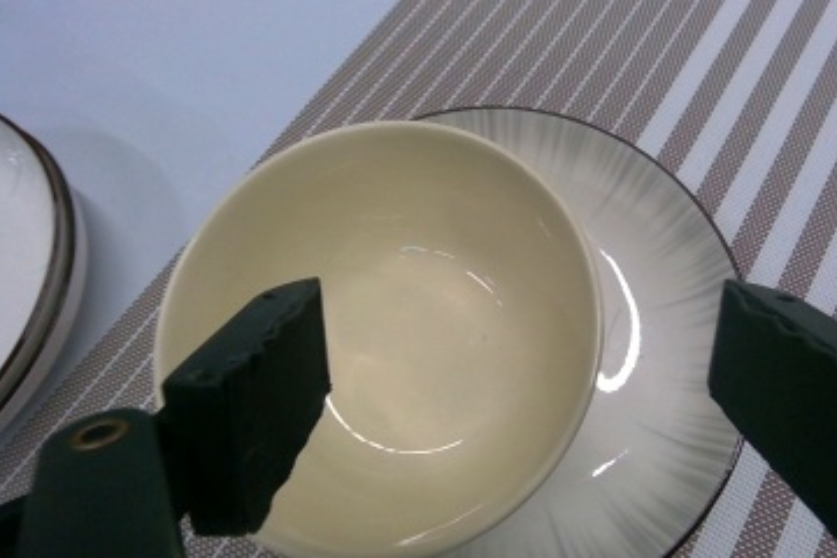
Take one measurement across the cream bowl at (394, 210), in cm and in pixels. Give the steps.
Real size ≈ 12.0 cm
Edge pixels: (274, 156), (503, 518)
Apparent size = √((503 − 274)² + (518 − 156)²) = 428 px
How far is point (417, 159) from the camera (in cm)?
16.2
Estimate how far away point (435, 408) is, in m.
0.195
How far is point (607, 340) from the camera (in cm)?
19.2
